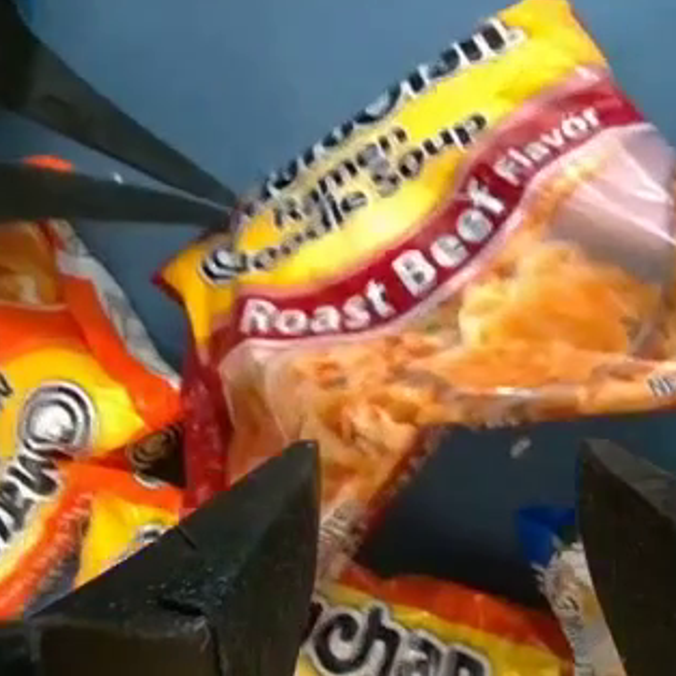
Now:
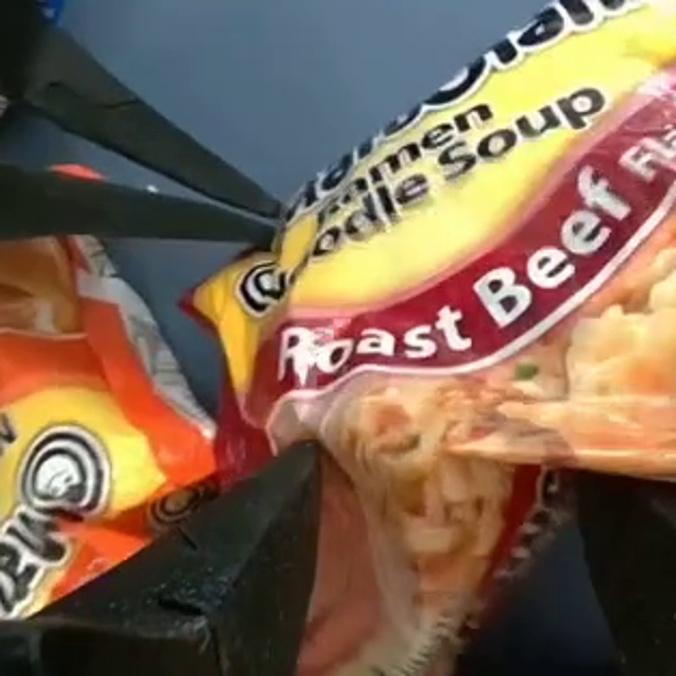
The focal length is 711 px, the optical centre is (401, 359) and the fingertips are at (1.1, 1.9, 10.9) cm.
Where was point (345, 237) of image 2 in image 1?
[304, 237]
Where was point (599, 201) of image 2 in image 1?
[482, 200]
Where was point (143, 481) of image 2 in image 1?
[125, 425]
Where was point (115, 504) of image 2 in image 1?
[101, 445]
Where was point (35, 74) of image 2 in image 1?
[32, 90]
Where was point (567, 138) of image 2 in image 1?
[460, 152]
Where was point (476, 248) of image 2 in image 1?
[397, 238]
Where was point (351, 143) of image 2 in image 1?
[295, 149]
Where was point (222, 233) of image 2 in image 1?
[186, 218]
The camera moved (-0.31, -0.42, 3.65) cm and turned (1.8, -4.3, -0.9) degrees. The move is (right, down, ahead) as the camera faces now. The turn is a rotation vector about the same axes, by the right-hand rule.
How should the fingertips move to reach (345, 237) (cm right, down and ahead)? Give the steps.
In image 1: (304, 237)
Lens distortion: too large to triangulate
Depth ≈ 12.2 cm
Right of the camera = (x - centre x) · depth / focal length = (345 - 401) · 12.2 / 711 = -1.0 cm
Down from the camera = (y - centre y) · depth / focal length = (237 - 359) · 12.2 / 711 = -2.1 cm
From the fingertips = (right, down, depth) - fingertips = (-1.0, -2.1, 12.2) - (1.1, 1.9, 10.9) = (-2.1, -4.0, 1.3) cm
Between the fingers? no
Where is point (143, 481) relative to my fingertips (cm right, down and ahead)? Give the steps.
In image 1: (125, 425)
Lens distortion: small
Corrected for the turn = (125, 425) rotated by (-1.8, 4.3, 0.9) degrees = (183, 442)
Disparity in x = 183 - 143 = 40 px
Pixels from centre = 183 - 401 = -218 px
Depth = (focal length · move right - pixels from centre · move ahead) / disparity = (711 · (-0.31) - (-218) · 3.65) / 40 = (-220.41 - (-795.7)) / 40 = 575.29 / 40 = 14.4 cm
Right of the camera = (x - centre x) · depth / focal length = (143 - 401) · 14.4 / 711 = -5.2 cm
Down from the camera = (y - centre y) · depth / focal length = (481 - 359) · 14.4 / 711 = 2.5 cm
From the fingertips = (right, down, depth) - fingertips = (-5.2, 2.5, 14.4) - (1.1, 1.9, 10.9) = (-6.3, 0.6, 3.5) cm
Between the fingers? no
